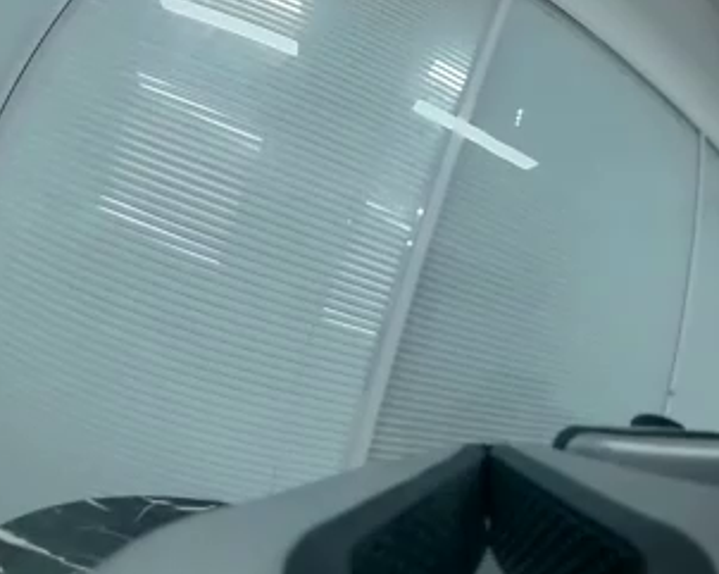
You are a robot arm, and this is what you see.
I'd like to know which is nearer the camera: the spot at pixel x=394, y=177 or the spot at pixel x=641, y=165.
the spot at pixel x=394, y=177
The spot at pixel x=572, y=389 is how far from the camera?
about 95.8 centimetres
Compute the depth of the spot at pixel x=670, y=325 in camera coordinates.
about 105.0 centimetres
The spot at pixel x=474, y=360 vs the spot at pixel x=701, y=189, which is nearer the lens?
the spot at pixel x=474, y=360
